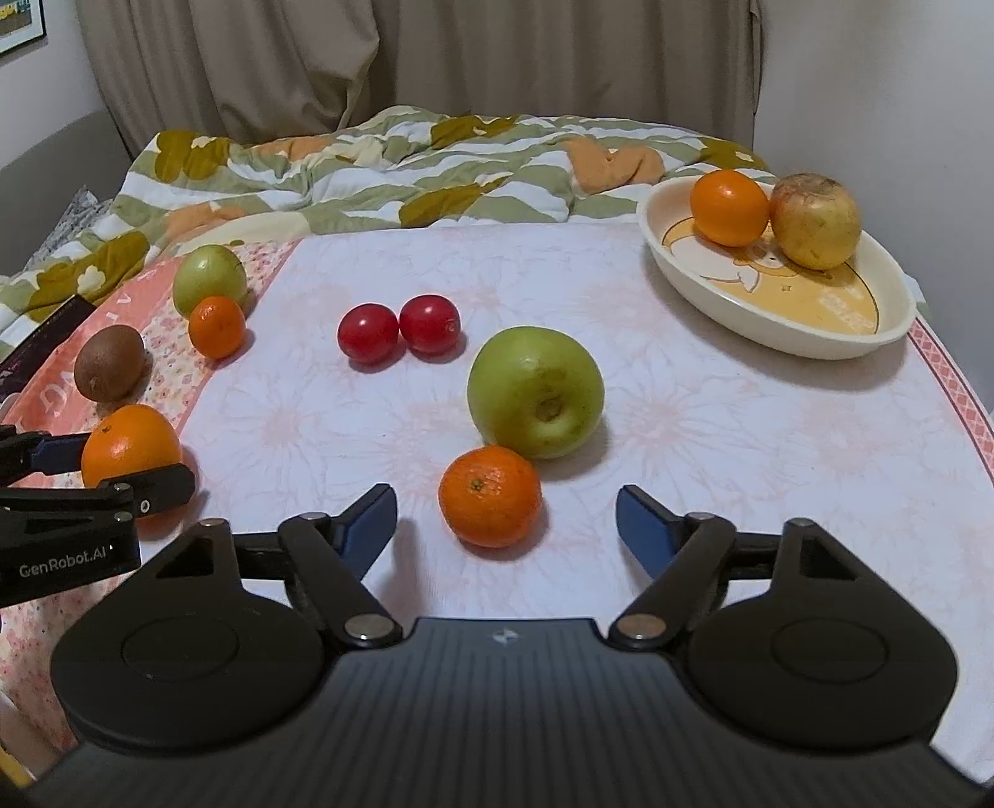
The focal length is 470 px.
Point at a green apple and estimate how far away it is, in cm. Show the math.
Position in the image: (536, 391)
Opposite edges: (471, 367), (601, 418)
Span in pixels = √((601 - 471)² + (418 - 367)²) = 140 px
Actual span ≈ 5.1 cm
Depth = focal length × actual span / span in pixels = 470 × 5.1 / 140 = 17.1 cm
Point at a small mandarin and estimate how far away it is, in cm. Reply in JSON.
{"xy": [491, 495], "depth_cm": 14.5}
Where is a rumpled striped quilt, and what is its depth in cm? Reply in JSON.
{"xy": [398, 174], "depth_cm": 86.7}
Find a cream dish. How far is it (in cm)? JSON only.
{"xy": [808, 333], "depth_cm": 18.3}
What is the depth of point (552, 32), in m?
1.040
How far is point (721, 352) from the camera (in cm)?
22.5
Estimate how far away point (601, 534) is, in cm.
16.3
